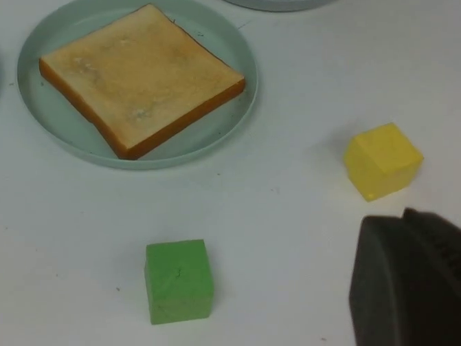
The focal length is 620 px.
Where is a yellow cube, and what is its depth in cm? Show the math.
Pixel: (381, 160)
Edges: (347, 176), (413, 146)
Size in pixels = √((413 − 347)² + (176 − 146)²) = 72 px
Actual size ≈ 4.7 cm
Distance = focal length × actual size ÷ size in pixels = 620 × 4.7 ÷ 72 = 40.5 cm
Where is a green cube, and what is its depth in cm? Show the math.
Pixel: (178, 280)
Edges: (175, 242), (184, 321)
Size in pixels = √((184 − 175)² + (321 − 242)²) = 80 px
Actual size ≈ 4.4 cm
Distance = focal length × actual size ÷ size in pixels = 620 × 4.4 ÷ 80 = 34.1 cm
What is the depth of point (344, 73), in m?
0.512
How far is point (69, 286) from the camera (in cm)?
37.1
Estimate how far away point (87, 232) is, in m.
0.396
